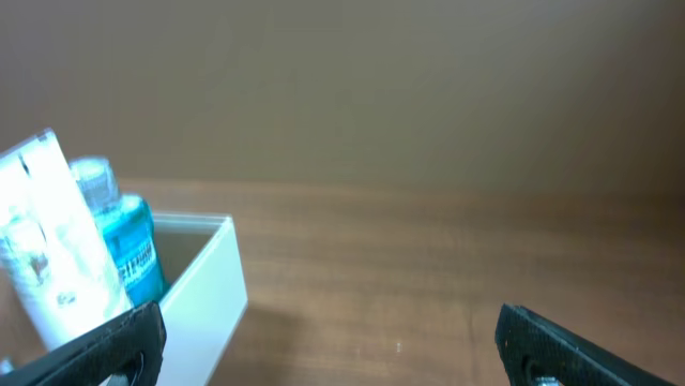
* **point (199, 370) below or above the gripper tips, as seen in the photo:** below
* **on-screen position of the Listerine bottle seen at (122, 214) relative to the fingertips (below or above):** above
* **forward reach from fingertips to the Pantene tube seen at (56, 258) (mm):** 67
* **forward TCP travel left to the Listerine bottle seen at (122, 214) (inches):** 6.6
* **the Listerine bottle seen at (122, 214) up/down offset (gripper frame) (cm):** 5.9 down
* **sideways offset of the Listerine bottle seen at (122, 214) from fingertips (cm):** 17.3 left
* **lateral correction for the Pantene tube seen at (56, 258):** left
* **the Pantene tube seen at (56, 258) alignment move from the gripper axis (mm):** 139 left, then 29 down
